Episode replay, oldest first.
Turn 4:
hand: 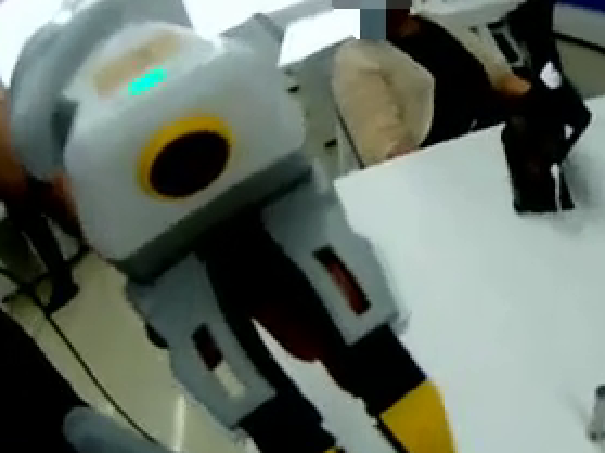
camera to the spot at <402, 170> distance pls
The camera is 68.1 centimetres from the spot at <402, 170>.
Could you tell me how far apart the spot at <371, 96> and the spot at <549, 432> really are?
Looks like 83.5 centimetres.
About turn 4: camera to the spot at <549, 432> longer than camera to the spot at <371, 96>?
No.
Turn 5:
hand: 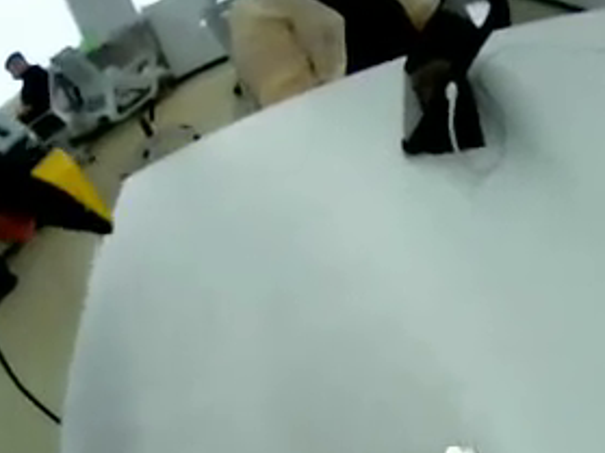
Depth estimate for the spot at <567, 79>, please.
Around 40.4 centimetres.
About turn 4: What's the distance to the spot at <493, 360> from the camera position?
34.3 centimetres from the camera.
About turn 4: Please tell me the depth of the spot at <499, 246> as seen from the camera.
Depth: 45.5 centimetres.
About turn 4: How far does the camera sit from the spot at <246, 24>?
Around 410.7 centimetres.
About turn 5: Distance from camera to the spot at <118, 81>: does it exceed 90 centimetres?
Yes.
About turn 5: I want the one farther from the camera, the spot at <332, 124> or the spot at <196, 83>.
Probably the spot at <196, 83>.
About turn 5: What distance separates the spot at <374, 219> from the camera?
The depth is 33.6 centimetres.
